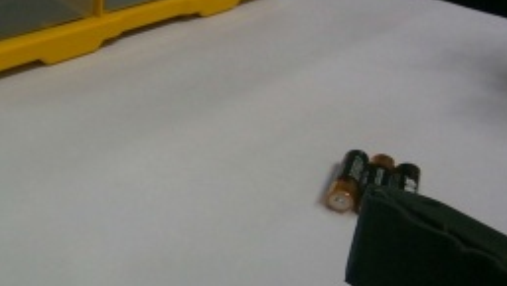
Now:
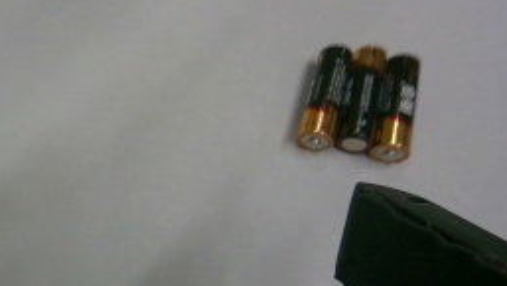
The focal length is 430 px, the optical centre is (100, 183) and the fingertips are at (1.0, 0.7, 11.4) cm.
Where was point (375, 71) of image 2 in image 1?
[386, 168]
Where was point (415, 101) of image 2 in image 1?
[416, 189]
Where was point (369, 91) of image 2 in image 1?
[381, 176]
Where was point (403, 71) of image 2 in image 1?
[407, 172]
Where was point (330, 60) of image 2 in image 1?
[351, 157]
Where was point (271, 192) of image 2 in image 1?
[303, 229]
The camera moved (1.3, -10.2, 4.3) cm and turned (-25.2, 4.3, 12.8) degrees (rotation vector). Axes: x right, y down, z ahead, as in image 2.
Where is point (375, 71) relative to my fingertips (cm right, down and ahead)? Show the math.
Match in image 1: (386, 168)
Lens distortion: small
Corrected for the turn = (386, 168) rotated by (25.2, -4.3, -12.8) degrees = (348, -101)
Shift in y = -101 - 71 = -172 px
Pixels from centre = -101 - 183 = -284 px
Depth = (focal length * move down - pixels from centre * move ahead) / shift = (430 * (-10.2) - (-284) * 4.3) / (-172) = (-4386 - (-1221.2)) / (-172) = -3164.8 / (-172) = 18.4 cm
Right of the camera ~ 11.9 cm
Down from the camera ~ -4.9 cm
From the fingertips = (right, down, depth) - fingertips = (11.9, -4.9, 18.4) - (1.0, 0.7, 11.4) = (10.9, -5.6, 7.0) cm
Is that point where the fingertips would close? no
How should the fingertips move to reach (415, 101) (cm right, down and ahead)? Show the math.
Match in image 1: (416, 189)
Lens distortion: small
Corrected for the turn = (416, 189) rotated by (25.2, -4.3, -12.8) degrees = (377, -82)
Shift in y = -82 - 101 = -183 px
Pixels from centre = -82 - 183 = -265 px
Depth = (focal length * move down - pixels from centre * move ahead) / shift = (430 * (-10.2) - (-265) * 4.3) / (-183) = (-4386 - (-1139.5)) / (-183) = -3246.5 / (-183) = 17.7 cm
Right of the camera ~ 13.1 cm
Down from the camera ~ -3.5 cm
From the fingertips = (right, down, depth) - fingertips = (13.1, -3.5, 17.7) - (1.0, 0.7, 11.4) = (12.1, -4.2, 6.3) cm
Is that point where the fingertips would close? no
